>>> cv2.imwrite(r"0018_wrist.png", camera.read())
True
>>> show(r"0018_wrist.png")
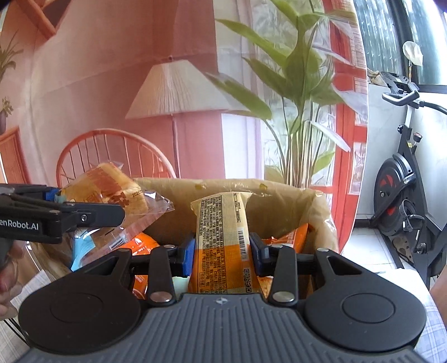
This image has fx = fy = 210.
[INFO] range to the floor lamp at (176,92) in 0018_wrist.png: 41.2cm.
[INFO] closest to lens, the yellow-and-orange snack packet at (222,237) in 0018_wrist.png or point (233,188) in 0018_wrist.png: The yellow-and-orange snack packet at (222,237) in 0018_wrist.png.
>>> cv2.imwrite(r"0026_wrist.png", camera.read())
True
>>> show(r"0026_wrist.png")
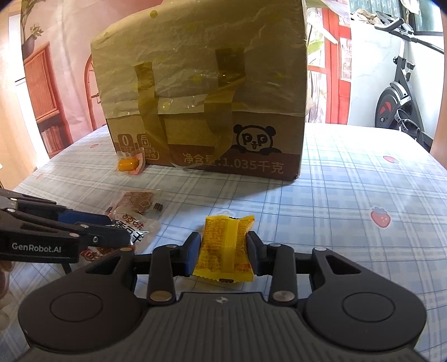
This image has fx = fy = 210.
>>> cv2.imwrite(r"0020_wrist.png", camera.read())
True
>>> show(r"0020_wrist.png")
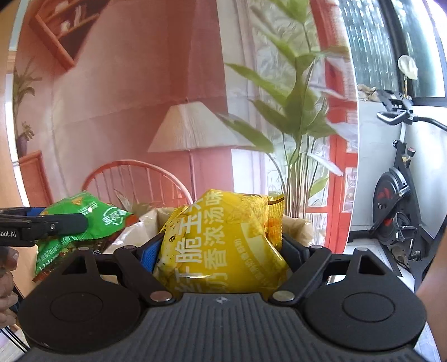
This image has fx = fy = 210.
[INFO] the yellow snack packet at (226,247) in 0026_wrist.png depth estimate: 12.9cm.
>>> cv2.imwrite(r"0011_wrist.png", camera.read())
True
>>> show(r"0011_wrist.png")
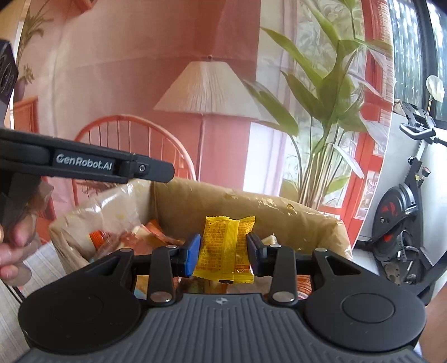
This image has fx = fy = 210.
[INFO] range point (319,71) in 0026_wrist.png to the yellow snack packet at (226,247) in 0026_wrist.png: 61.2cm.
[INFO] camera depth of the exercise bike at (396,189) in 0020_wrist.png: 87.0cm.
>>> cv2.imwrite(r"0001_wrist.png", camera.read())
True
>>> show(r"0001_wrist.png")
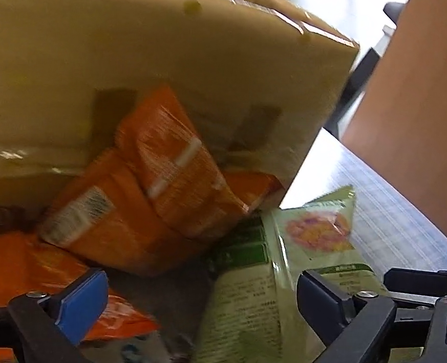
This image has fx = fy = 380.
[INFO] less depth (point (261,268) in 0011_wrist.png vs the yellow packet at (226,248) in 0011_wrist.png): Point (261,268) in 0011_wrist.png.
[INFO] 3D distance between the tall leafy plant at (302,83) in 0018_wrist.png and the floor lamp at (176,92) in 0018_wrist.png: 27.8cm.
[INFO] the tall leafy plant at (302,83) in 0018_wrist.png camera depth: 40.0cm.
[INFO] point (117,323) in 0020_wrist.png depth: 4.0cm.
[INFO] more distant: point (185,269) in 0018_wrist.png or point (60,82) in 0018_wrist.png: Point (60,82) in 0018_wrist.png.
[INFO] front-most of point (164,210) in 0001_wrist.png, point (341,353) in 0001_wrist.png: Point (341,353) in 0001_wrist.png.
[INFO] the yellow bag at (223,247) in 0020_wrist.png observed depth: 9.5cm.
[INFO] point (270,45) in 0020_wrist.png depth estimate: 43.8cm.
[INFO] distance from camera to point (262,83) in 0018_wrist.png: 40.7cm.
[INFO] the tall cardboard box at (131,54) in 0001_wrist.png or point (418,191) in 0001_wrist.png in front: The tall cardboard box at (131,54) in 0001_wrist.png.
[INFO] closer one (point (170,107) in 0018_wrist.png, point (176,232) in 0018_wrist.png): Point (176,232) in 0018_wrist.png.
